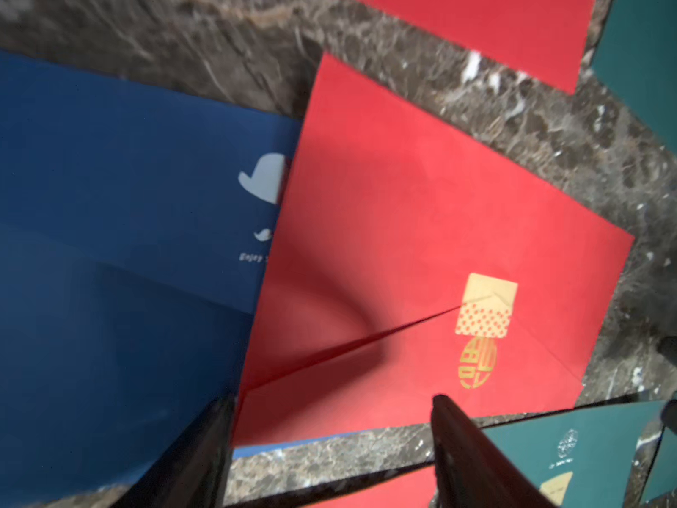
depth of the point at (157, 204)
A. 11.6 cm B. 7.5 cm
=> B.
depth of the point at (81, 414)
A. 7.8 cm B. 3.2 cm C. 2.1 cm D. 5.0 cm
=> A.
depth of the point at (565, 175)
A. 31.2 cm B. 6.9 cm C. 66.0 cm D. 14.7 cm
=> D.
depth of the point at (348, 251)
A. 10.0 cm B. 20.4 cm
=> A.
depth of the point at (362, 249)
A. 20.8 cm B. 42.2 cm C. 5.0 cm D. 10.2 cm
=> D.
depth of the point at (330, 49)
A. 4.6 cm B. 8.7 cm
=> B.
